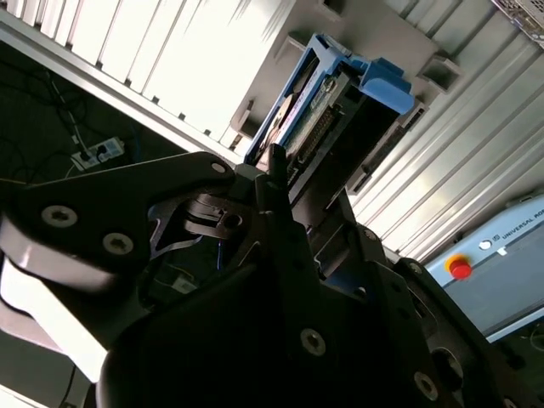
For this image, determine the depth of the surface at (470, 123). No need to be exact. around 44 cm
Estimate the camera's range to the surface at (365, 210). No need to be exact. around 52 cm
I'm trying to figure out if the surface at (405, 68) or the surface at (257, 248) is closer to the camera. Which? the surface at (257, 248)
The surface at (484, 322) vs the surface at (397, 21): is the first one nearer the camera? nope
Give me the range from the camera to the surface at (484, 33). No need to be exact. around 39 cm
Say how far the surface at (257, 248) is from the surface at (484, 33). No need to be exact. around 44 cm
